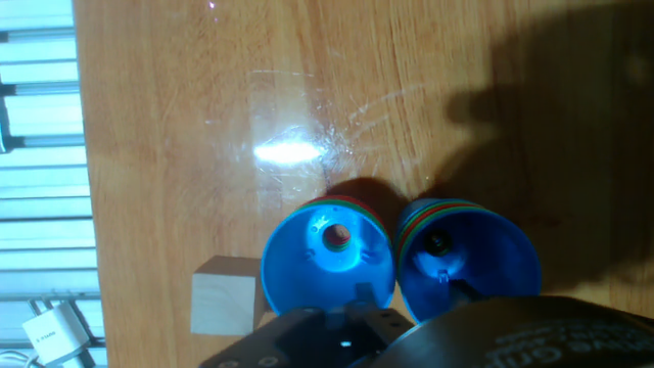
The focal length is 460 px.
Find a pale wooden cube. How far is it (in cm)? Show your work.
Position in the image: (228, 297)
Edge pixels: (228, 258), (228, 334)
Size in pixels = 334 - 258 = 76 px
Actual size ≈ 6.2 cm
Depth = focal length · actual size / size in pixels = 460 · 6.2 / 76 = 37.5 cm
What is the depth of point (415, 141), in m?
0.386
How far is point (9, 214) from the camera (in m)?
0.411
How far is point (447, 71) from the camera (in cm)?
37.9
